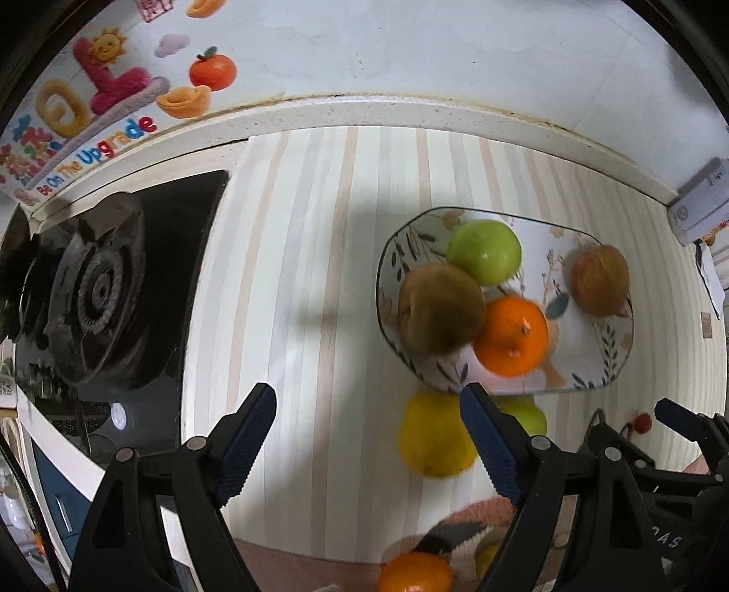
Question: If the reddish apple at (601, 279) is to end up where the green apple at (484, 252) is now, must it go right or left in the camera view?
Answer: left

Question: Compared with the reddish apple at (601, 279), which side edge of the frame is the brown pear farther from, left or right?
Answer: right

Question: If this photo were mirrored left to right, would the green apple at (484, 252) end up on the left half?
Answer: yes

